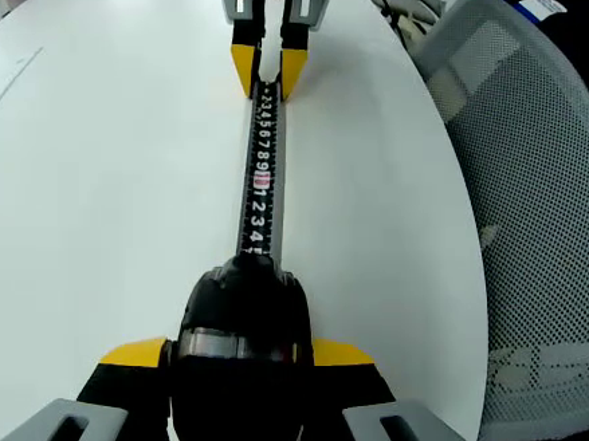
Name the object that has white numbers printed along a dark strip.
A tape measure.
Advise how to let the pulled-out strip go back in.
Slowly, without letting it snap back.
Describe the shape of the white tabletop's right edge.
It is a smooth curve that bulges outward.
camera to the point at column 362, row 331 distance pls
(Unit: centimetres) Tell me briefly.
Roughly 17.5 cm from the viewpoint.
